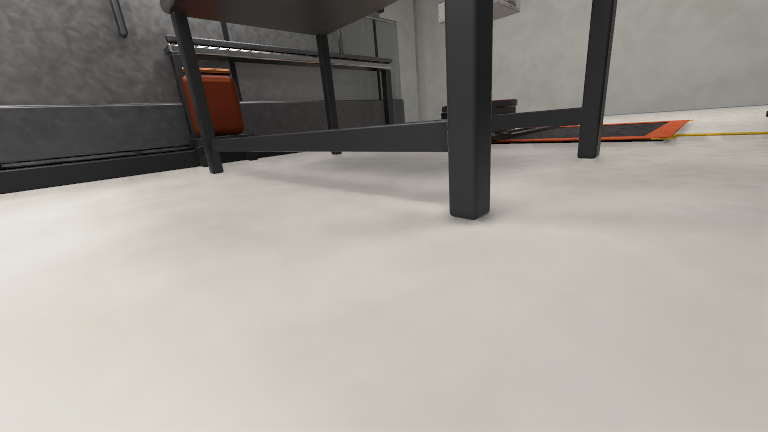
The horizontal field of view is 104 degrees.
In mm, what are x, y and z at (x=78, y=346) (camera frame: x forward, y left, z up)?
(299, 300, -128)

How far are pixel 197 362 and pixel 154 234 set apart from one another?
0.513m

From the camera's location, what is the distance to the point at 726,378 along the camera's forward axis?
204mm

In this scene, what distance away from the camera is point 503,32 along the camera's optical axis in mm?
6031

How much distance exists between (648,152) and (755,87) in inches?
200.99

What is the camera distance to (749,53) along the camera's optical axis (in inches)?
156.71

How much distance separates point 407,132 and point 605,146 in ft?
3.976

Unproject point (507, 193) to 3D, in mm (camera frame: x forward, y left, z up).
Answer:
(724, -294, 54)

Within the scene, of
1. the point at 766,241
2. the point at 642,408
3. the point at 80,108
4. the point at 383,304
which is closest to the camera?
the point at 642,408

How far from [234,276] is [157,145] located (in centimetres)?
220.6

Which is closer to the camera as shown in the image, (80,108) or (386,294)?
(386,294)

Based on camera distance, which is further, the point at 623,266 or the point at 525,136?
the point at 525,136

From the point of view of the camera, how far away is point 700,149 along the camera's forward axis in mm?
1083

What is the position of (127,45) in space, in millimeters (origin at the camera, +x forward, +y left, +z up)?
(1920, 1620, 1077)

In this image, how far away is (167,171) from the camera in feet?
6.804

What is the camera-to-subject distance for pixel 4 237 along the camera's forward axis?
73.3cm

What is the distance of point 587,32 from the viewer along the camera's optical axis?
16.746 feet

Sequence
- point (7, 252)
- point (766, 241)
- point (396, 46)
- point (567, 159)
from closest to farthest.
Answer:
1. point (766, 241)
2. point (7, 252)
3. point (567, 159)
4. point (396, 46)

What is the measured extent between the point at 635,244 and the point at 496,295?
239 mm

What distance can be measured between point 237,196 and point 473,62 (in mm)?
815

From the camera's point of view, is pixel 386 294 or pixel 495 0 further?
pixel 495 0

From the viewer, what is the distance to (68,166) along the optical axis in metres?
1.765

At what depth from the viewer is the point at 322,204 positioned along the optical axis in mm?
777
